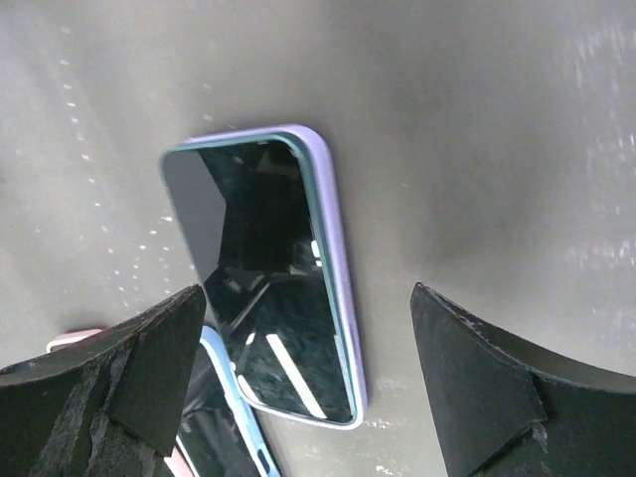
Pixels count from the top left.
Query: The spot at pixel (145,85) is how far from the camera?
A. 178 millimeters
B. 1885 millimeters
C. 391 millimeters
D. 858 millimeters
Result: A
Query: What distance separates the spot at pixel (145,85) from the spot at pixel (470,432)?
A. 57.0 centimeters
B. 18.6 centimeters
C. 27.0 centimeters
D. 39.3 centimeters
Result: B
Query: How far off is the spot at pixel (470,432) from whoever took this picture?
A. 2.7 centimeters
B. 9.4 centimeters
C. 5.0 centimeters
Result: B
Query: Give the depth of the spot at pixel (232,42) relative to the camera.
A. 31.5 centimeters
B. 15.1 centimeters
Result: B
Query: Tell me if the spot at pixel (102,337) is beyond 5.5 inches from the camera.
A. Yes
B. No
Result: B
